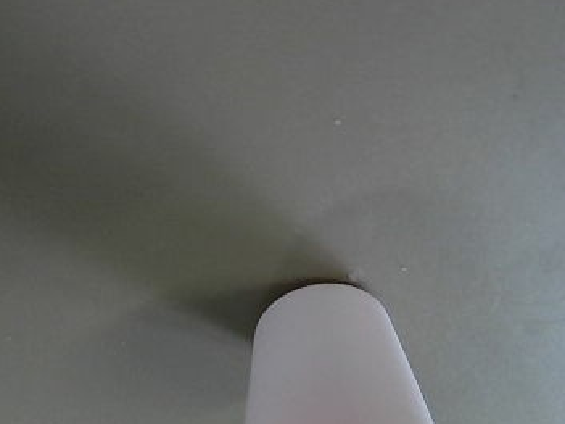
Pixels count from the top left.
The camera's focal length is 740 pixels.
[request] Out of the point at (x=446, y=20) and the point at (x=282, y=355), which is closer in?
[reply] the point at (x=446, y=20)
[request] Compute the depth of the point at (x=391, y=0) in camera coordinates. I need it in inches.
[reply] around 8.9 inches
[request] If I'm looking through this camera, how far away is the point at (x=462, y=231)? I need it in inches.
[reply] around 11.5 inches
